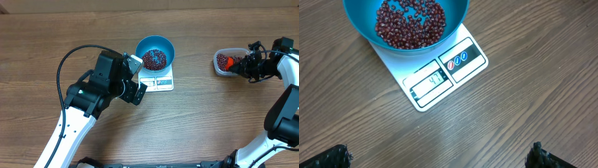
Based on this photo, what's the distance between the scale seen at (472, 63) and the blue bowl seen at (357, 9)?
roughly 8 inches
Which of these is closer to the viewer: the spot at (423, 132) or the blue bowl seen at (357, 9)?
the blue bowl seen at (357, 9)
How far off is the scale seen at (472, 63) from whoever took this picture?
roughly 13 inches
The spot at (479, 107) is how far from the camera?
roughly 13 inches
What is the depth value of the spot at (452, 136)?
roughly 12 inches
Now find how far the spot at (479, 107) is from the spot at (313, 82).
roughly 11 inches
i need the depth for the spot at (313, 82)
roughly 12 inches
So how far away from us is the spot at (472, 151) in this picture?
roughly 12 inches
